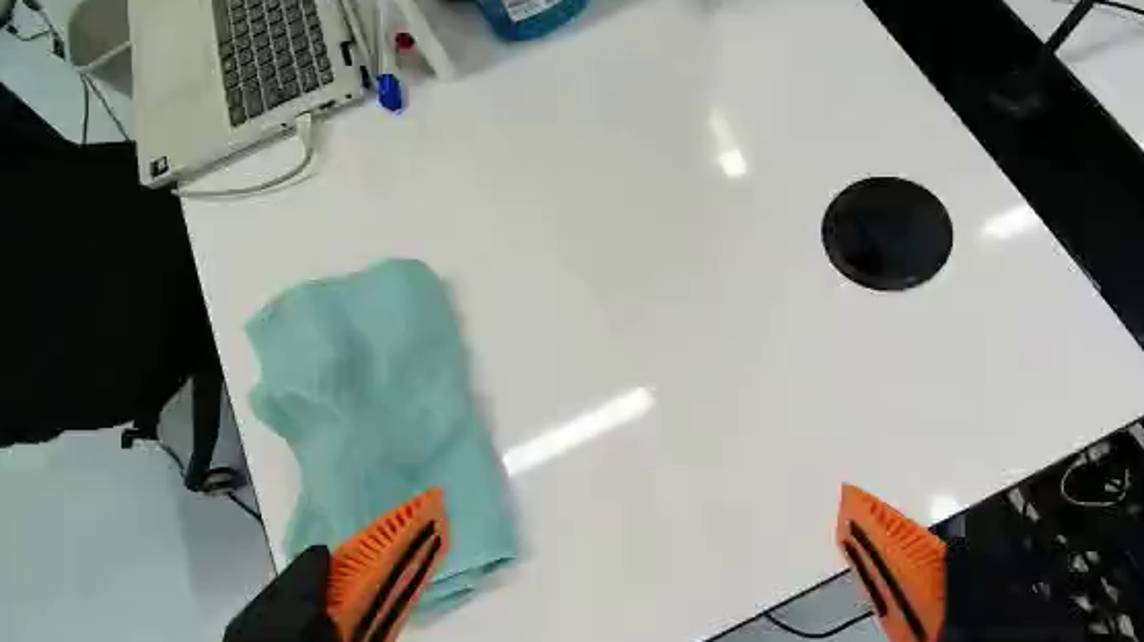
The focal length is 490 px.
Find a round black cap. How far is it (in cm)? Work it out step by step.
Pixel: (887, 233)
Edge pixels: (821, 234), (951, 234)
Apparent span = 951 − 821 = 130 px
Actual span ≈ 8.8 cm
Distance = focal length × actual span / apparent span = 490 × 8.8 / 130 = 33.2 cm
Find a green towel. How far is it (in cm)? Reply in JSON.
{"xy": [383, 416], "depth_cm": 32.1}
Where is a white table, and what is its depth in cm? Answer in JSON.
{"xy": [645, 268], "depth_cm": 36.1}
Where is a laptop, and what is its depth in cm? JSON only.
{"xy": [264, 11], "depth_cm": 44.8}
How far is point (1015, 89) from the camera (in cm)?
36.5
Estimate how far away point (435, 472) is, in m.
0.323
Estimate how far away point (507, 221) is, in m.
0.383
